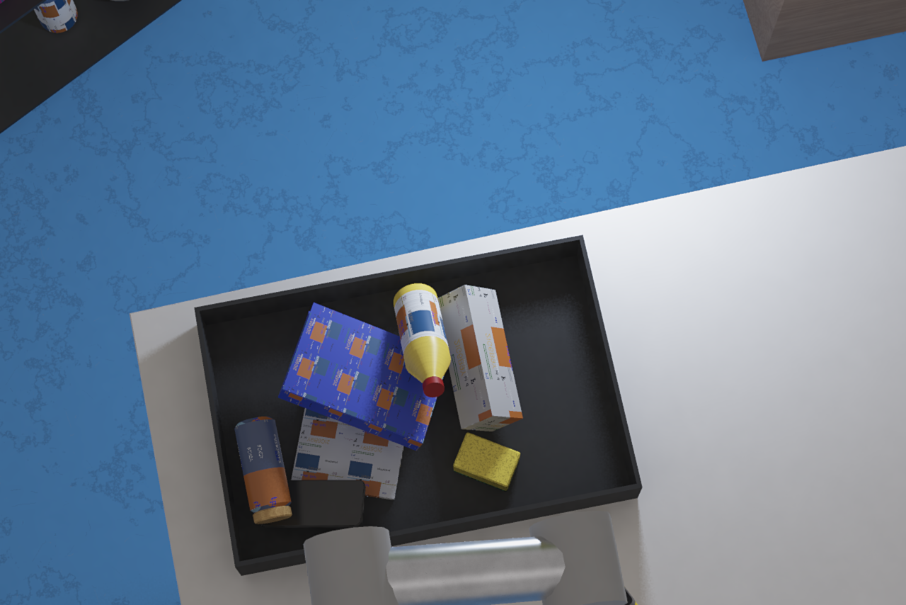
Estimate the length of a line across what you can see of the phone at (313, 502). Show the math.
True span ~ 7.3 cm
Edge pixels: (313, 479), (313, 527)
Span in pixels = 527 - 479 = 48 px
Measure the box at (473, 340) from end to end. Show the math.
True span ~ 22.0 cm
Edge pixels: (462, 286), (493, 430)
Span in pixels = sqrt((493 - 462)**2 + (430 - 286)**2) = 147 px
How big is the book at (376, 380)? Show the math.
True span ~ 22.0 cm
Edge pixels: (295, 350), (435, 403)
Span in pixels = sqrt((435 - 295)**2 + (403 - 350)**2) = 150 px
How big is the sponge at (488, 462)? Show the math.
True span ~ 8.7 cm
Edge pixels: (459, 451), (514, 472)
Span in pixels = sqrt((514 - 459)**2 + (472 - 451)**2) = 59 px
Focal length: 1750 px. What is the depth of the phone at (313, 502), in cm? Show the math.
Distance from the camera = focal length * true span / span in pixels = 1750 * 7.3 / 48 = 266.1 cm
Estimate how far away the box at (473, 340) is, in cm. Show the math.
Distance from the camera = focal length * true span / span in pixels = 1750 * 22.0 / 147 = 261.9 cm
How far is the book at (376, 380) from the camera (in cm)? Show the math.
Distance from the camera = focal length * true span / span in pixels = 1750 * 22.0 / 150 = 256.7 cm
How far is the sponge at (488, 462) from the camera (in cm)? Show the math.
Distance from the camera = focal length * true span / span in pixels = 1750 * 8.7 / 59 = 258.1 cm
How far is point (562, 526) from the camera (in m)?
2.00
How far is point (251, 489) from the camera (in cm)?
253.6
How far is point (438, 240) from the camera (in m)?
3.47
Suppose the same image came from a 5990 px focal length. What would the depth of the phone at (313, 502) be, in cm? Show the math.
Distance from the camera = focal length * true span / span in pixels = 5990 * 7.3 / 48 = 911.0 cm
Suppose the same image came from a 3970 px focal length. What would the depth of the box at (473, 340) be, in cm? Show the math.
Distance from the camera = focal length * true span / span in pixels = 3970 * 22.0 / 147 = 594.1 cm
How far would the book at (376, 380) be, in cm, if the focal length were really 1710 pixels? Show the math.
Distance from the camera = focal length * true span / span in pixels = 1710 * 22.0 / 150 = 250.8 cm
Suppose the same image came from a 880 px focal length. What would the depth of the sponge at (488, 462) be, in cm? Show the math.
Distance from the camera = focal length * true span / span in pixels = 880 * 8.7 / 59 = 129.8 cm
